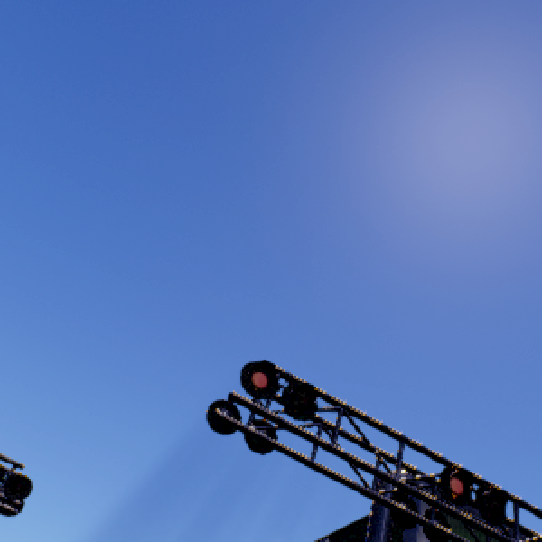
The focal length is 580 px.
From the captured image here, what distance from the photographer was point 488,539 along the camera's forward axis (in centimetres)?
1124

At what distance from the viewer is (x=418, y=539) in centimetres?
2180

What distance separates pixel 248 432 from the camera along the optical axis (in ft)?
34.0

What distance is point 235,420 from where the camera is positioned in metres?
10.4

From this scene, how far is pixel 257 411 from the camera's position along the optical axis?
981 cm

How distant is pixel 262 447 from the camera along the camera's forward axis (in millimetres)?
10833

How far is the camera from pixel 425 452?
10.8 meters
